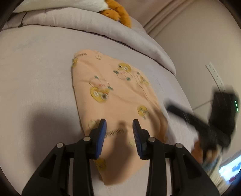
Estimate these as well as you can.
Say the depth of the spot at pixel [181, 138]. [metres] about 0.270 m
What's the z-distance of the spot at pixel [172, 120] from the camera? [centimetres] about 29.5 cm
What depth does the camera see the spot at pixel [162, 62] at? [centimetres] about 56.2 cm
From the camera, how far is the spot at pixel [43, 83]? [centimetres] about 12.5 cm
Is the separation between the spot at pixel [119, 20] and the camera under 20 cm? no
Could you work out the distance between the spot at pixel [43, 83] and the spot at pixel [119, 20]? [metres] about 0.612 m
